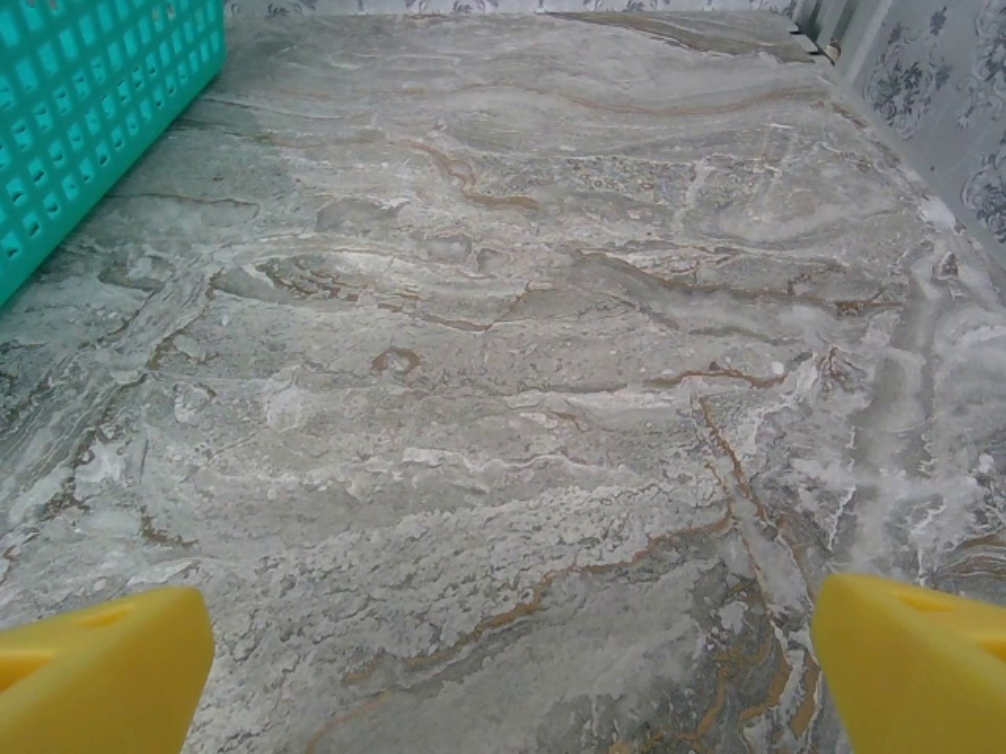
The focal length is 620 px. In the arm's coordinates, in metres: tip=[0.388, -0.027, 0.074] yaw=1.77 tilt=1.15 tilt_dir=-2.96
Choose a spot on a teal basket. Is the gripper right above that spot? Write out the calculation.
Teal basket: pixel (99, 74)
Going straight down, the gripper lands at: (503, 701)
Gap right in the image ≈ -0.142 m
Gap up in the image ≈ 0.187 m
Image right, in the arm's axes = (cos(yaw), sin(yaw)) = (cos(1.77), sin(1.77)) = (-0.198, 0.980)
Image up, in the arm's axes = (-sin(yaw), cos(yaw)) = (-0.980, -0.198)
Move = gap right × image right + gap up × image up = -0.142 × (-0.198, 0.980) + 0.187 × (-0.980, -0.198) = (-0.155, -0.176) m
Target = tip + move = (0.388, -0.027) + (-0.155, -0.176) = (0.233, -0.203) m
Length of the move = √((-0.155)² + (-0.176)²) = 0.235 m
Lined up (within 0.02 m)? 0.235 ≥ 0.02, so no
